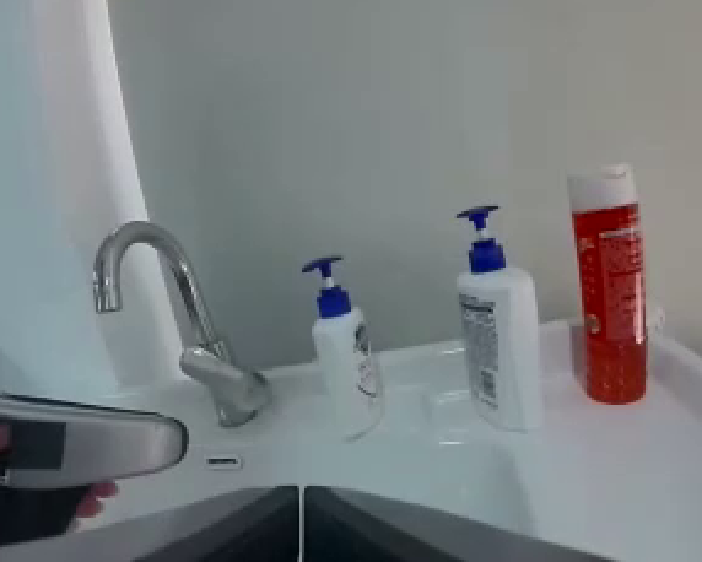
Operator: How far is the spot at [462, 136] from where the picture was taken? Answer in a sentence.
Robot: The z-distance from the camera to the spot at [462, 136] is 0.521 m.
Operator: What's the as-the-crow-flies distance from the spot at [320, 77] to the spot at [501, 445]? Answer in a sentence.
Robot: A straight line from the spot at [320, 77] to the spot at [501, 445] would be 0.552 m long.
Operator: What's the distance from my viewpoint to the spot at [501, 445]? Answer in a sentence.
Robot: In camera coordinates, the spot at [501, 445] has a depth of 0.305 m.
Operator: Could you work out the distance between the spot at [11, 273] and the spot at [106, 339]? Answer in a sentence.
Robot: Between the spot at [11, 273] and the spot at [106, 339], the distance is 0.285 m.
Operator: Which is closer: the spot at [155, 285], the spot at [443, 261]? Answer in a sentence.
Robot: When the spot at [155, 285] and the spot at [443, 261] are compared by distance to the camera, the closer is the spot at [443, 261].
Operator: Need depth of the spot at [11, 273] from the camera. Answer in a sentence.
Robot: Along the camera's viewing axis, the spot at [11, 273] is 0.558 m out.
